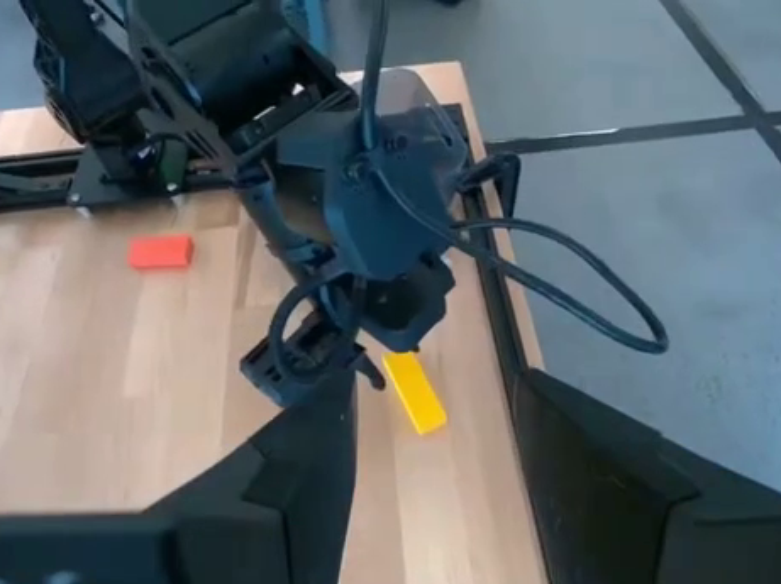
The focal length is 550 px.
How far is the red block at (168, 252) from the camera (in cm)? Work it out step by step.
Real span ≈ 6.7 cm
Endpoints: (129, 252), (192, 252)
Apparent span = 192 − 129 = 63 px
Depth = focal length × real span ÷ apparent span = 550 × 6.7 ÷ 63 = 58.5 cm
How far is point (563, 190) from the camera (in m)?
1.571
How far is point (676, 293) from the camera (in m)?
1.369
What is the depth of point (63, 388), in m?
0.494
